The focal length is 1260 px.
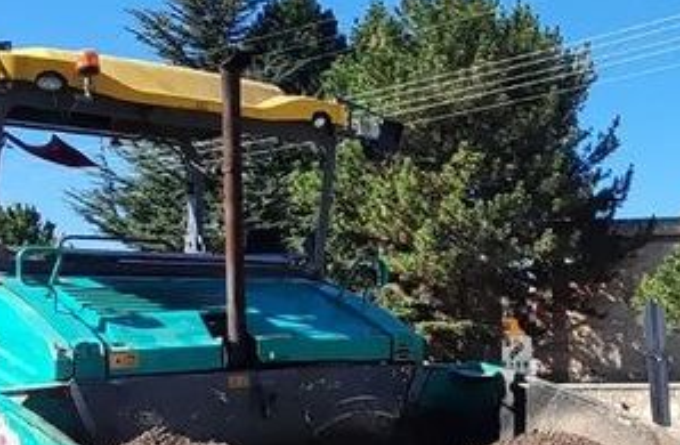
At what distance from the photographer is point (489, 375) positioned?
21.1 ft

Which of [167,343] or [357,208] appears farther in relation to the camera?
[357,208]

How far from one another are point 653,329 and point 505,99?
1973 centimetres

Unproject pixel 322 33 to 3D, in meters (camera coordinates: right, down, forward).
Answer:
(-0.45, -5.36, 36.23)

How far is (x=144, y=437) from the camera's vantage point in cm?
496

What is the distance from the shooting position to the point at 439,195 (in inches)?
1156

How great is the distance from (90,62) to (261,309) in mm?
1340

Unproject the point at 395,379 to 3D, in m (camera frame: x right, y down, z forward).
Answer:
(0.27, 0.76, 6.06)

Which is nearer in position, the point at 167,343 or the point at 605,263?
the point at 167,343

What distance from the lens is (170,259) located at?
6.20 meters

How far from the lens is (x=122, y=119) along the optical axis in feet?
20.6

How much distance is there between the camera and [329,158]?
682 cm

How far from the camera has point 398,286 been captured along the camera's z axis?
98.8ft

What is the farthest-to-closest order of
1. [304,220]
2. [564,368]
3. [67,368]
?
[564,368] > [304,220] > [67,368]

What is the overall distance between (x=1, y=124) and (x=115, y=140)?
0.93 m

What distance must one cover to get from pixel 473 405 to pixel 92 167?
2272 millimetres

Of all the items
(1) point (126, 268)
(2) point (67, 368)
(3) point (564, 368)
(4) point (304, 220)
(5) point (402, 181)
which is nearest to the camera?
(2) point (67, 368)

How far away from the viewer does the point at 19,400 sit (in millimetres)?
4932

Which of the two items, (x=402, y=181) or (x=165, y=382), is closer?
(x=165, y=382)

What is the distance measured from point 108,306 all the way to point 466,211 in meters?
23.8

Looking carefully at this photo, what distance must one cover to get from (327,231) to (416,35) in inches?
1015

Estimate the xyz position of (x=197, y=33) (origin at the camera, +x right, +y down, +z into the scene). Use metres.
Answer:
(-3.18, -4.26, 29.14)

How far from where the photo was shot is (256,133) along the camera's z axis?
21.6 feet
